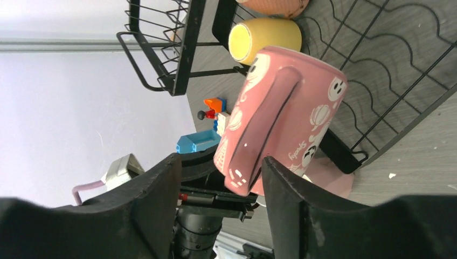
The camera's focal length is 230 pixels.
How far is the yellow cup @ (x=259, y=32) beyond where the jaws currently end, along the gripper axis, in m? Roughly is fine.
0.25
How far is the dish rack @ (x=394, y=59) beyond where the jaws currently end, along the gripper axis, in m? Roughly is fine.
0.17
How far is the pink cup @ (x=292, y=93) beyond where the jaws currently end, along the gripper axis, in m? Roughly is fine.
0.05
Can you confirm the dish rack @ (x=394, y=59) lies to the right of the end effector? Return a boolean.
true
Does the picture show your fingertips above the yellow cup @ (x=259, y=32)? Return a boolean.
false
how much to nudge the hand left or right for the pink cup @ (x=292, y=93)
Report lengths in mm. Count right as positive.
53
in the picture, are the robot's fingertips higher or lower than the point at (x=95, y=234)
higher
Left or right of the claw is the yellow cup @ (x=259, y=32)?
right
